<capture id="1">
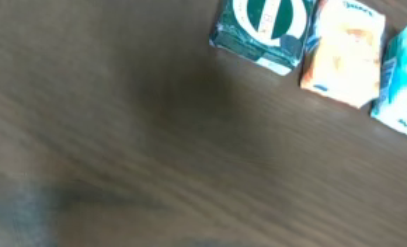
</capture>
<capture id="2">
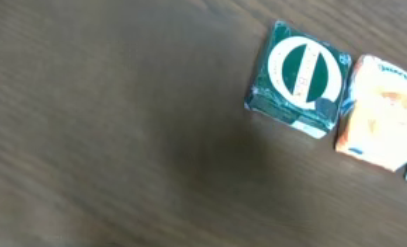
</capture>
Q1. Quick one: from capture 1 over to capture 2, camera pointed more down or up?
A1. up

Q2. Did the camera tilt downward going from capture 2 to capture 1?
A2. yes

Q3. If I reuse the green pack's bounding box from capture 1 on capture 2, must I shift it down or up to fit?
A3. down

